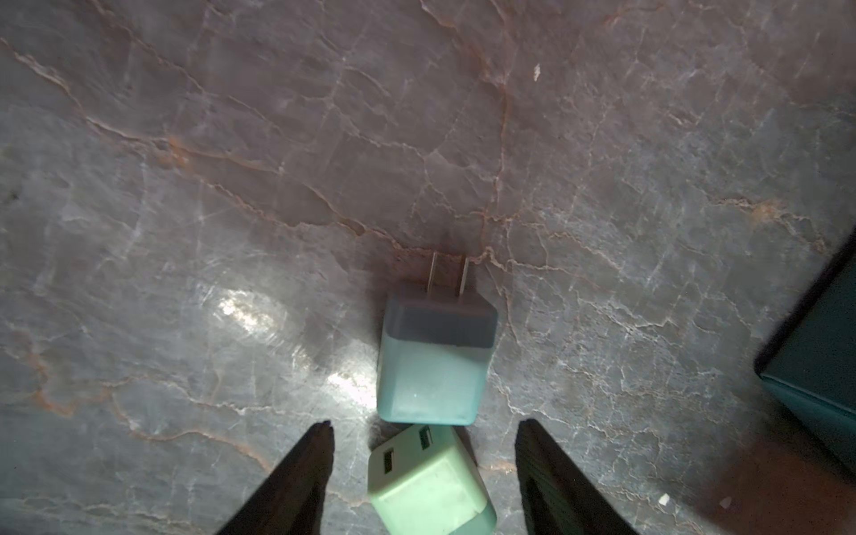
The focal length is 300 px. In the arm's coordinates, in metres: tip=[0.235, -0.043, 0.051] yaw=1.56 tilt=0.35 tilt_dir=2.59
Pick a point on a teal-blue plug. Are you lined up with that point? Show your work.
Teal-blue plug: pixel (433, 362)
Where the gripper would land: (416, 401)
Gap right in the picture ≈ 0.006 m
Gap up in the picture ≈ 0.015 m
Picture right, in the arm's axes = (cos(yaw), sin(yaw)) = (cos(1.56), sin(1.56)) = (0.011, 1.000)
Picture up, in the arm's axes = (-sin(yaw), cos(yaw)) = (-1.000, 0.011)
Move = gap right * picture right + gap up * picture up = 0.006 * (0.011, 1.000) + 0.015 * (-1.000, 0.011) = (-0.015, 0.006) m
Target = tip + move = (0.235, -0.043) + (-0.015, 0.006) = (0.220, -0.037) m
Length of the move = sqrt((-0.015)^2 + 0.006^2) = 0.016 m
Lined up (within 0.02 m)? 0.016 < 0.02, so yes
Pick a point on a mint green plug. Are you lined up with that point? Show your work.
Mint green plug: pixel (431, 482)
Where the gripper would land: (416, 401)
Gap right in the picture ≈ 0.005 m
Gap up in the picture ≈ -0.034 m
Picture right, in the arm's axes = (cos(yaw), sin(yaw)) = (cos(1.56), sin(1.56)) = (0.011, 1.000)
Picture up, in the arm's axes = (-sin(yaw), cos(yaw)) = (-1.000, 0.011)
Move = gap right * picture right + gap up * picture up = 0.005 * (0.011, 1.000) + (-0.034) * (-1.000, 0.011) = (0.034, 0.005) m
Target = tip + move = (0.235, -0.043) + (0.034, 0.005) = (0.269, -0.038) m
Length of the move = sqrt(0.034^2 + 0.005^2) = 0.034 m
Lined up (within 0.02 m)? 0.034 >= 0.02, so no
